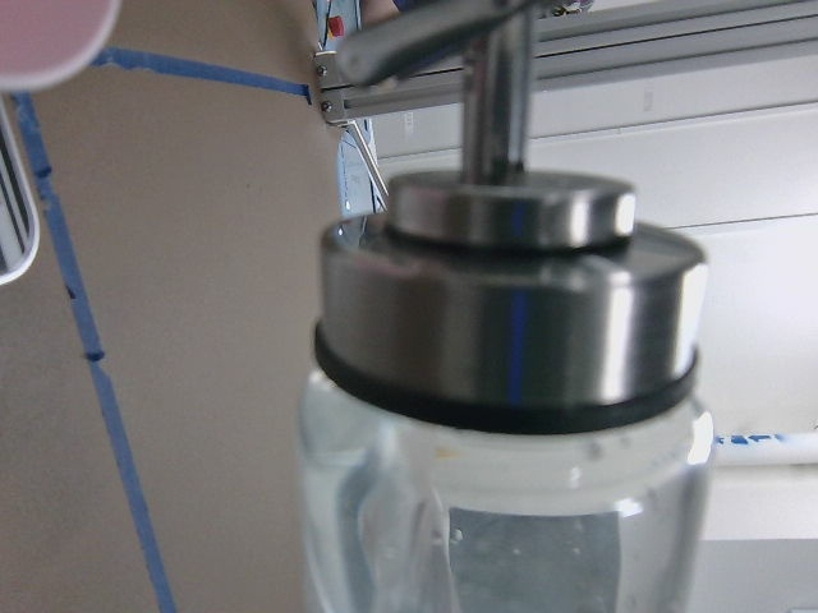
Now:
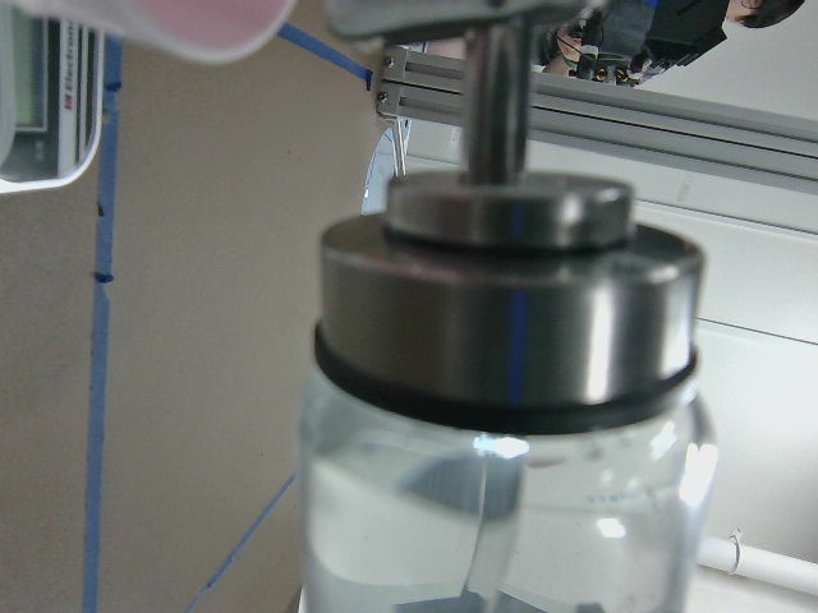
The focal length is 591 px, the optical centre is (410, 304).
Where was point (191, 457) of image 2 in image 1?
[244, 504]
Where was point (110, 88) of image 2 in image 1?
[41, 175]
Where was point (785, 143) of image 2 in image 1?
[731, 19]
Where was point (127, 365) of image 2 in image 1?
[148, 433]
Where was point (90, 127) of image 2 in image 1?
[25, 215]
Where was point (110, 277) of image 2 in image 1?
[102, 354]
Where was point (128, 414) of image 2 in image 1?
[165, 479]
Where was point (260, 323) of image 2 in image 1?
[273, 357]
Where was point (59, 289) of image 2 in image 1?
[53, 379]
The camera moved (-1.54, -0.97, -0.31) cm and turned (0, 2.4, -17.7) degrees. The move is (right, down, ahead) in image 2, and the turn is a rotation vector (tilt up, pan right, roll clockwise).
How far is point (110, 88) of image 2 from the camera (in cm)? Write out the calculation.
In image 1: (41, 175)
Lens distortion: small
Corrected for the turn = (41, 175) rotated by (0, -2.4, 17.7) degrees = (65, 59)
Shift in x = 65 - 110 = -45 px
Pixels from centre = 65 - 410 = -345 px
Depth = (focal length · move right - pixels from centre · move ahead) / shift = (591 · (-1.54) - (-345) · (-0.31)) / (-45) = (-910.14 - 106.95) / (-45) = -1017.09 / (-45) = 22.6 cm
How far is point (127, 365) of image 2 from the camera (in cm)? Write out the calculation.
In image 1: (148, 433)
Lens distortion: small
Corrected for the turn = (148, 433) rotated by (0, -2.4, 17.7) degrees = (91, 344)
Shift in x = 91 - 127 = -36 px
Pixels from centre = 91 - 410 = -319 px
Depth = (focal length · move right - pixels from centre · move ahead) / shift = (591 · (-1.54) - (-319) · (-0.31)) / (-36) = (-910.14 - 98.89) / (-36) = -1009.03 / (-36) = 28.0 cm
